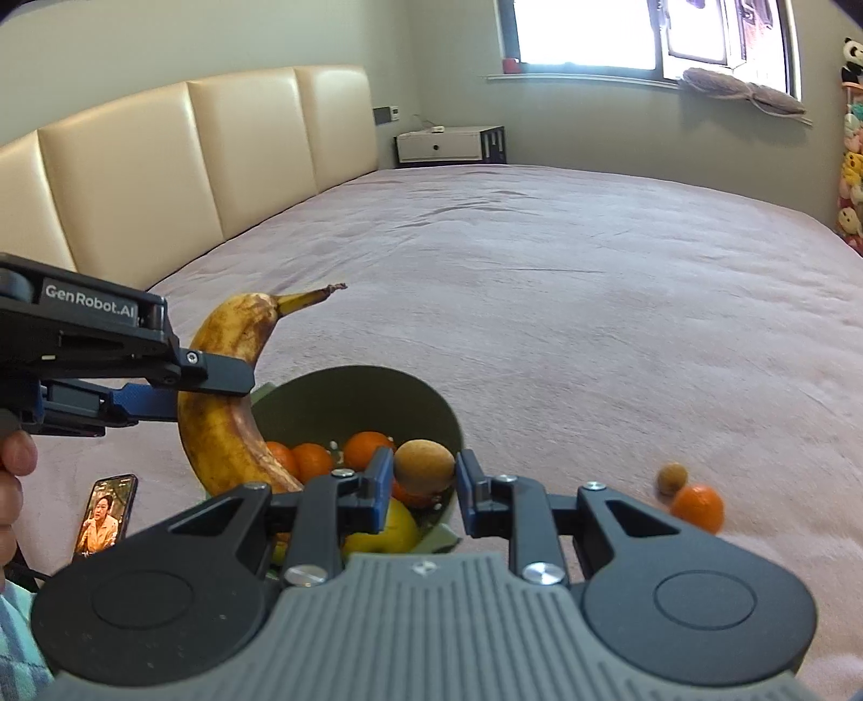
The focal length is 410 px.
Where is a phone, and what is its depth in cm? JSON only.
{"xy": [109, 504], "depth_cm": 32.0}
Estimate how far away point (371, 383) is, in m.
0.343
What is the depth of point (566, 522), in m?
0.086
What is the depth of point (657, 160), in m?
1.666
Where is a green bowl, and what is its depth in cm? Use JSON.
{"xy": [328, 405], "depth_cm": 35.5}
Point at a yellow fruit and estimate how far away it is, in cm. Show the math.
Location: (424, 466)
Edge pixels: (424, 440), (424, 494)
Apparent size = 494 − 440 = 54 px
Actual size ≈ 1.9 cm
Distance = focal length × actual size / apparent size = 410 × 1.9 / 54 = 14.4 cm
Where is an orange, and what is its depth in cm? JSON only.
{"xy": [696, 504], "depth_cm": 23.3}
